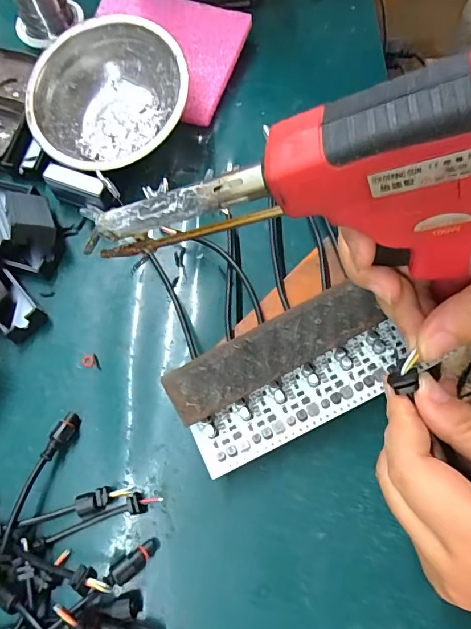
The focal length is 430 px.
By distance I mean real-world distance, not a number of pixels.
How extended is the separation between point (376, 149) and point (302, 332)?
5.36 inches

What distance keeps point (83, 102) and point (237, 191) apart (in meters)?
0.290

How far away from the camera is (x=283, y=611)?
239mm

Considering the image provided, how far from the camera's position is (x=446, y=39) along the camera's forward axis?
1.017m

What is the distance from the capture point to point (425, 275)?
0.190 metres

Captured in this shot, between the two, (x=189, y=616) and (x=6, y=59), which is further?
(x=6, y=59)

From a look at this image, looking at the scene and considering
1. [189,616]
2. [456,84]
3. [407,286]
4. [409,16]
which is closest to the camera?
[456,84]

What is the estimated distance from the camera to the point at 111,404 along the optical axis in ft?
0.955

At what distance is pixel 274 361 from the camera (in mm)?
253

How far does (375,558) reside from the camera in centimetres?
24.8

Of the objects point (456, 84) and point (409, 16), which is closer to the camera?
point (456, 84)

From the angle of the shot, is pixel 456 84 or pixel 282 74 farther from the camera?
pixel 282 74

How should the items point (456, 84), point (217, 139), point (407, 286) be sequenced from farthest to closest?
point (217, 139)
point (407, 286)
point (456, 84)

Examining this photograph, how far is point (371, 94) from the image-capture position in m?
0.140

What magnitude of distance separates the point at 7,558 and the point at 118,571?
64mm

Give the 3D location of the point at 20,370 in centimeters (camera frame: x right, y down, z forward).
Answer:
(-15.5, 4.2, 30.5)

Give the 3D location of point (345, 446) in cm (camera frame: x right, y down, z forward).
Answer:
(7.1, 8.6, 27.3)

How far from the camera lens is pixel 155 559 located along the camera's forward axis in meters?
0.254

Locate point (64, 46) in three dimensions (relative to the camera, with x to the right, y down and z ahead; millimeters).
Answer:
(-138, -214, 356)

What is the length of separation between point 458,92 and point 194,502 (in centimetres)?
24.3

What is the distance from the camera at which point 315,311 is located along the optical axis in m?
0.256

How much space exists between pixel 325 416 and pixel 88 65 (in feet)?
1.130

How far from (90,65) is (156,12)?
8.4cm
